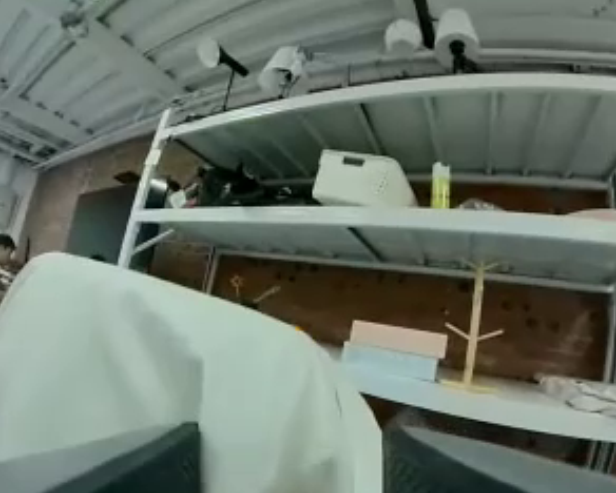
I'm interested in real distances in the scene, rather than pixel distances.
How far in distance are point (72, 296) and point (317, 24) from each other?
7.154 feet

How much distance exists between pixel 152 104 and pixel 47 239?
2.236 meters

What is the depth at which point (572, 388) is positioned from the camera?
0.587 metres

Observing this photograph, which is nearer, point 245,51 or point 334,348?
point 334,348

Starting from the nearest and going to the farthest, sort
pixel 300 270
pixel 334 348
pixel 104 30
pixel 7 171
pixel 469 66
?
pixel 469 66
pixel 334 348
pixel 300 270
pixel 104 30
pixel 7 171

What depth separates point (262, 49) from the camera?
81.62 inches

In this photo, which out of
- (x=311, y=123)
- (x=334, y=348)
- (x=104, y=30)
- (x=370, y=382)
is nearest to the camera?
(x=370, y=382)

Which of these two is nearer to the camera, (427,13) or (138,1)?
(427,13)

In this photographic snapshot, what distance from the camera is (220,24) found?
187.0cm

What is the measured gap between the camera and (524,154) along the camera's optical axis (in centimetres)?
107.9

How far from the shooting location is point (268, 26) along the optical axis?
1.861m

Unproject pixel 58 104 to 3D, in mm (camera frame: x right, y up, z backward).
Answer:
(-2766, 1666, -2860)

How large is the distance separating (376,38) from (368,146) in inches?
42.38

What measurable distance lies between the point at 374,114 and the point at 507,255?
63.8 centimetres

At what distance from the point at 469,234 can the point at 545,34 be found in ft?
4.187

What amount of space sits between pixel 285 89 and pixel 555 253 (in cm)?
113.1

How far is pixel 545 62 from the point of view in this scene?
1234 millimetres

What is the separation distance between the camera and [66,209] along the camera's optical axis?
3126mm

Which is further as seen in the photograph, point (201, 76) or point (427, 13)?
point (201, 76)

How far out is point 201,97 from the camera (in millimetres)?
2207

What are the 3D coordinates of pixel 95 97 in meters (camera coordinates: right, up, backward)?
(-2.144, 1.575, -2.756)

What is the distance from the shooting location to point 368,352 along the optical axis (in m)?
0.782

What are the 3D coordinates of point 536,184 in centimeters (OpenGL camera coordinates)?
(95.5, 27.2, -118.3)
